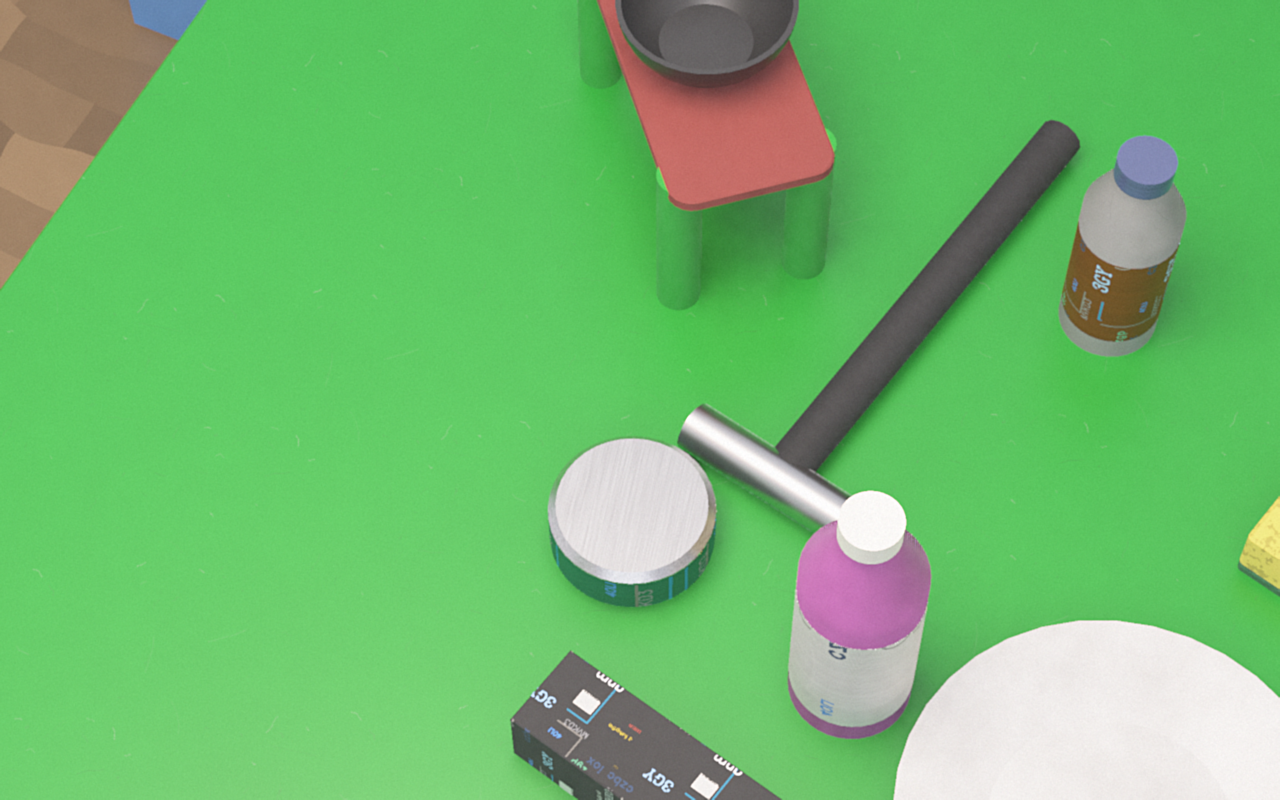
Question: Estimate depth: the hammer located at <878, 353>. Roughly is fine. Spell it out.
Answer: one hundred forty-five centimetres

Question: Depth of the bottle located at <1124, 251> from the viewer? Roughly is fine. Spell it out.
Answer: one hundred thirty-nine centimetres

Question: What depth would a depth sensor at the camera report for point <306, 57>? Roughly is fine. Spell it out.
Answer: one hundred fifty-eight centimetres

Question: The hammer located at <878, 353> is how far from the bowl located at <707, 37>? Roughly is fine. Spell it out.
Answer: nineteen centimetres

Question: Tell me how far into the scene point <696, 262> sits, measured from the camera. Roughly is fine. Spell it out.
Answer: one hundred forty-six centimetres

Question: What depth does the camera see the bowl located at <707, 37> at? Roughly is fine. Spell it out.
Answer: one hundred forty-five centimetres

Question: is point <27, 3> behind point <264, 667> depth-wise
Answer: yes

